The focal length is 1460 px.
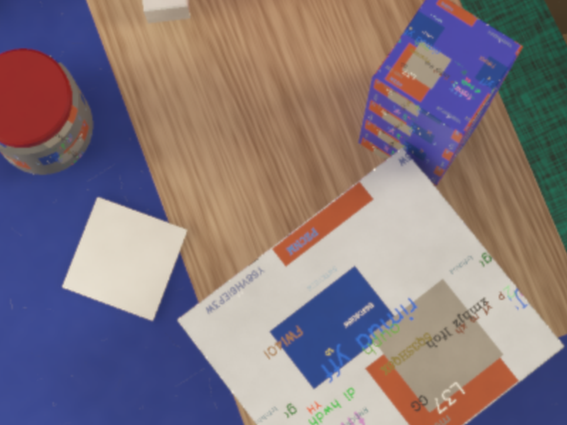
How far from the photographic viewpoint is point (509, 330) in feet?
3.31

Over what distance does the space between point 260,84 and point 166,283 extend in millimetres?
171

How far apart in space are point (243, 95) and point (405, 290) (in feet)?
0.72

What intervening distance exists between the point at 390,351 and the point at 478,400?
0.07m

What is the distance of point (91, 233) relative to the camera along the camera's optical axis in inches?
43.92

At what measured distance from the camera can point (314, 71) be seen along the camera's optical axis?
3.735ft

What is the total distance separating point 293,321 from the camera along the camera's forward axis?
101.2 cm

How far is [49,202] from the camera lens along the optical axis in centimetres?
112.3

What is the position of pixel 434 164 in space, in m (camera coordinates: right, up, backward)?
(0.106, 0.034, -1.040)

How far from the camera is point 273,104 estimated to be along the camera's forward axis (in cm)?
113.4

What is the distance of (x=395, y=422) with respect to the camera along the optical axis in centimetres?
100.0

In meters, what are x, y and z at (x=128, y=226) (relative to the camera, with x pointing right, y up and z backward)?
(-0.118, -0.011, -1.116)

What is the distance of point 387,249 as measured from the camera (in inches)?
40.13
